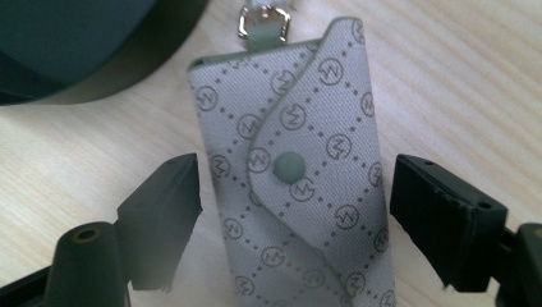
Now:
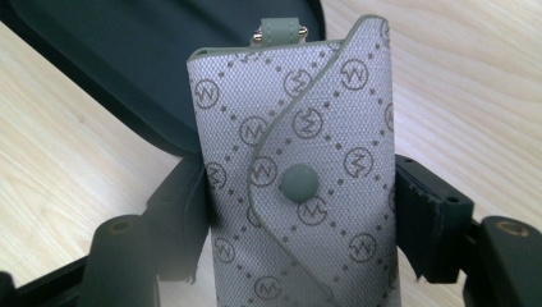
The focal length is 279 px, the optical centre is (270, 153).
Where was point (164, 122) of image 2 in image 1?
out of view
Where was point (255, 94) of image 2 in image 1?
moved
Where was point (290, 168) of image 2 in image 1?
moved
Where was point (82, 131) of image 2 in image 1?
out of view
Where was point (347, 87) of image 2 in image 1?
moved
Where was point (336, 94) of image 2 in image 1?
moved
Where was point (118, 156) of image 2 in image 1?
out of view
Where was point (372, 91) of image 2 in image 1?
moved
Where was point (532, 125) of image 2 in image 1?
out of view
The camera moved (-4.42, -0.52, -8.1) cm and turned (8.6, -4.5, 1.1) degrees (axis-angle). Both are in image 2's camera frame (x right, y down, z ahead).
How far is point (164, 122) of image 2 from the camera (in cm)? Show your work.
In image 1: out of view, so can't triangulate
Estimated depth ≈ 21.1 cm
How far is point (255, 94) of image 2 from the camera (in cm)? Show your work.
In image 1: it moved, so can't triangulate
Estimated depth ≈ 7.7 cm
